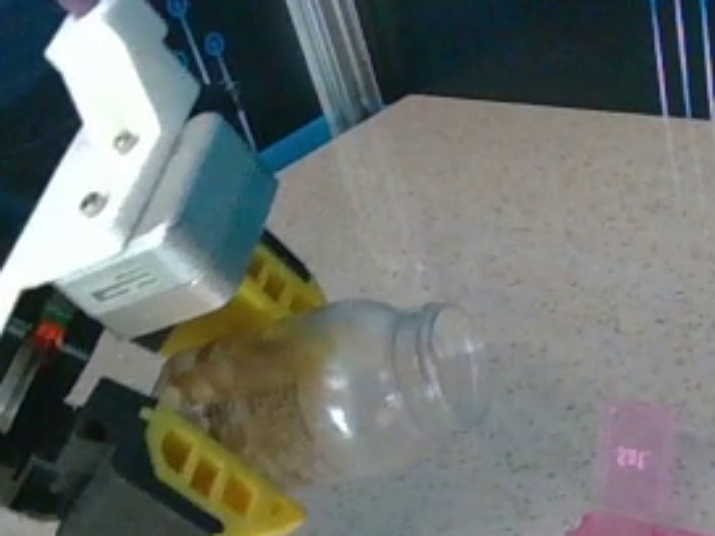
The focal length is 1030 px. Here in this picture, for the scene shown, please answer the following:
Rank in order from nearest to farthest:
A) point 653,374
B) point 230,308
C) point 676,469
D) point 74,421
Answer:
point 74,421, point 230,308, point 676,469, point 653,374

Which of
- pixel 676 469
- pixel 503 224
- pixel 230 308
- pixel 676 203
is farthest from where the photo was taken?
pixel 503 224

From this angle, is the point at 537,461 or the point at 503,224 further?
the point at 503,224

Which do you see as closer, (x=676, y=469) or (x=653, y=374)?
(x=676, y=469)

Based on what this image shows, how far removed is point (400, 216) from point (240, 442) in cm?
41.3

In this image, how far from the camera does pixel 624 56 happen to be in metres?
0.707

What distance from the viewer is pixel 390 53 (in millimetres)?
901

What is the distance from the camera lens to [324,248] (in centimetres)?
67.9

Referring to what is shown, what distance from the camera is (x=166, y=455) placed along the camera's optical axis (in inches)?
10.79

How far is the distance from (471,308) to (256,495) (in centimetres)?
28.8

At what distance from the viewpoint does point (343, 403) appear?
269 millimetres

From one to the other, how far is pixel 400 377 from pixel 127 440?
71 mm

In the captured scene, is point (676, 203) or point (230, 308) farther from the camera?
point (676, 203)

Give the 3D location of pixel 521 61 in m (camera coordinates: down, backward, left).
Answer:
(-0.150, -0.784, -0.122)

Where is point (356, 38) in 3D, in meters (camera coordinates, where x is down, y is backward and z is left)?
(-0.193, -0.914, 0.000)

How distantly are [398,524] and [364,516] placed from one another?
17 mm

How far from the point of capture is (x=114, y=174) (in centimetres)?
23.2

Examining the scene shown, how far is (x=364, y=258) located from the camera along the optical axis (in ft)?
2.129

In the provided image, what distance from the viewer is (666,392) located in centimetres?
44.1

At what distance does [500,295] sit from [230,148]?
341mm

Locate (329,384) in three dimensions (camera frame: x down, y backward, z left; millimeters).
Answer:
(31, -270, 7)

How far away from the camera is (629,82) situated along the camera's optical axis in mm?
715

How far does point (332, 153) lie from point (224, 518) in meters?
0.576
